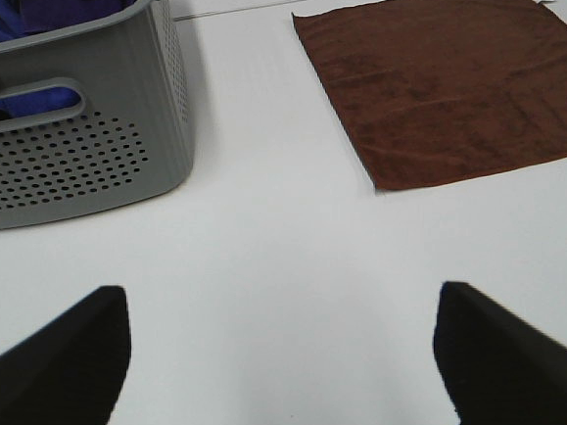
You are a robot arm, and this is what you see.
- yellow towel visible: No
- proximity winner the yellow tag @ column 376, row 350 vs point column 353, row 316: No yellow tag in this image
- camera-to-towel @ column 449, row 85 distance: 55.4 centimetres
